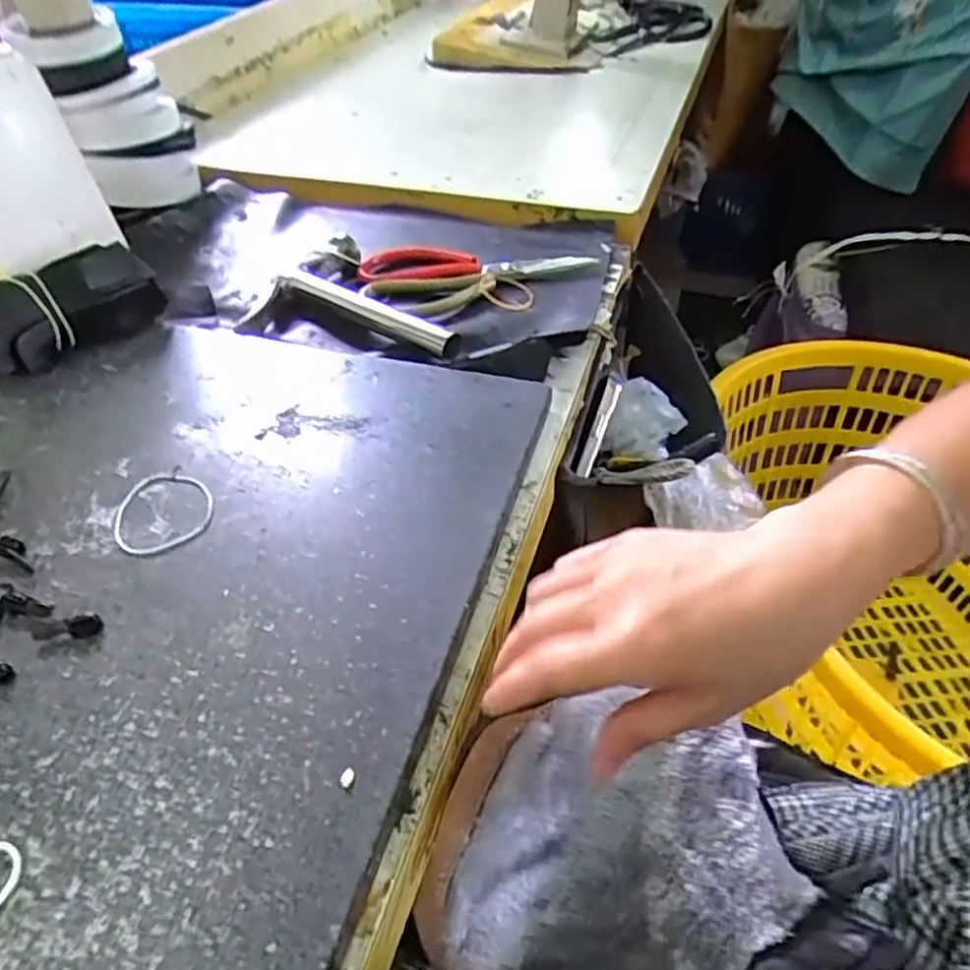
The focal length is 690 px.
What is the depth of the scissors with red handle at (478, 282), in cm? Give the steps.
Edge pixels: (371, 255), (593, 267)
Real size ≈ 18.0 cm
Apparent size = √((593 - 371)² + (267 - 255)²) = 222 px
Depth = focal length × real size / apparent size = 690 × 18.0 / 222 = 55.9 cm
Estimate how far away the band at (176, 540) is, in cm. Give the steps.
Edge pixels: (114, 515), (213, 515)
Real size ≈ 5.2 cm
Apparent size = 213 - 114 = 99 px
Depth = focal length × real size / apparent size = 690 × 5.2 / 99 = 36.2 cm
